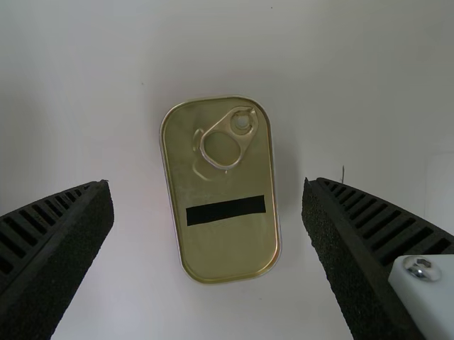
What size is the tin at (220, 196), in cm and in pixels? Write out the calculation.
Actual size ≈ 10.0 cm
Edges: (211, 98), (228, 282)
Size in pixels = √((228 - 211)² + (282 - 98)²) = 185 px
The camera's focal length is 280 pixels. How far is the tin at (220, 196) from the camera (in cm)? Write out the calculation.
Depth = focal length × actual size / size in pixels = 280 × 10.0 / 185 = 15.1 cm
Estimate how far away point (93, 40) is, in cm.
16.4
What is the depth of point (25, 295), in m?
0.061
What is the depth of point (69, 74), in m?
0.166
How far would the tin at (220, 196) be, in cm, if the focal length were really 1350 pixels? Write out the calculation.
Depth = focal length × actual size / size in pixels = 1350 × 10.0 / 185 = 73.0 cm
